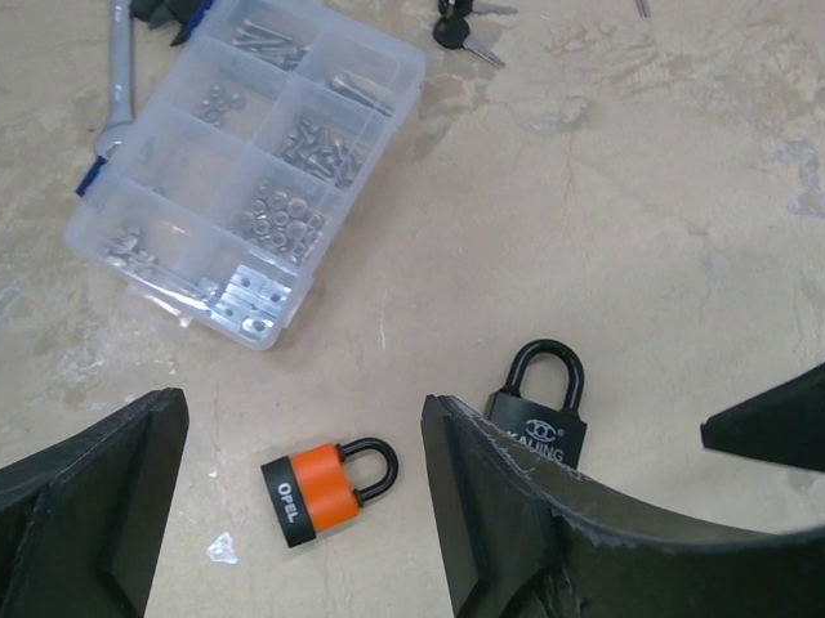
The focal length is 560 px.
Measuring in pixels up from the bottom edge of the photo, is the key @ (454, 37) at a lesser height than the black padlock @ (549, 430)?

no

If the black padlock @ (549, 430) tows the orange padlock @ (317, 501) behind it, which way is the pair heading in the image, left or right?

right

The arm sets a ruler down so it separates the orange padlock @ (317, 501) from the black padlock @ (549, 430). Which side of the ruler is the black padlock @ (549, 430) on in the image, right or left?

right

